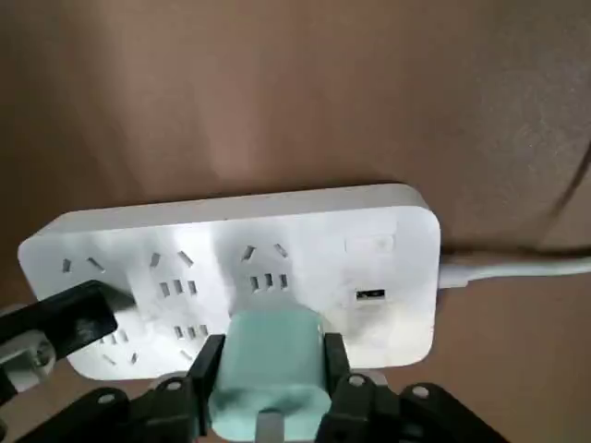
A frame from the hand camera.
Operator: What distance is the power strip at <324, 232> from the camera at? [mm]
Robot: Approximately 146 mm.
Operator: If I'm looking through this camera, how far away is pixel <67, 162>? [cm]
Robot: Its depth is about 16.3 cm.
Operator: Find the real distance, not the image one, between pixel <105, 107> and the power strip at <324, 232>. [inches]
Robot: Around 4.2 in, point to point.
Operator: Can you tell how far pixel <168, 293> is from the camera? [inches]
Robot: Depth: 6.3 in.
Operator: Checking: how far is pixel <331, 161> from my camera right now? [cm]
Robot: Somewhere near 16.2 cm.
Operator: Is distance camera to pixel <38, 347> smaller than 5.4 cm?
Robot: no
